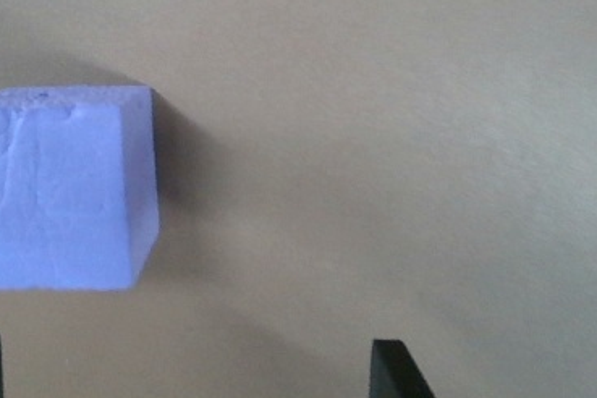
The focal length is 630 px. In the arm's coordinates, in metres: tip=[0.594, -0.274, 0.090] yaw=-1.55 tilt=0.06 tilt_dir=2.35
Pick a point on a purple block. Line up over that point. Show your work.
Purple block: at (47, 167)
Where the gripper would land: (212, 254)
Gap right in the image ~ -0.047 m
Gap up in the image ~ 0.048 m
Image right, in the arm's axes = (cos(yaw), sin(yaw)) = (cos(-1.55), sin(-1.55)) = (0.021, -1.000)
Image up, in the arm's axes = (-sin(yaw), cos(yaw)) = (1.000, 0.021)
Move = gap right * image right + gap up * image up = -0.047 * (0.021, -1.000) + 0.048 * (1.000, 0.021) = (0.047, 0.048) m
Goal = tip + move = (0.594, -0.274) + (0.047, 0.048) = (0.641, -0.226) m
Length of the move = sqrt(0.047**2 + 0.048**2) = 0.067 m
Lined up to begin with (within 0.02 m)? 0.067 >= 0.02, so no
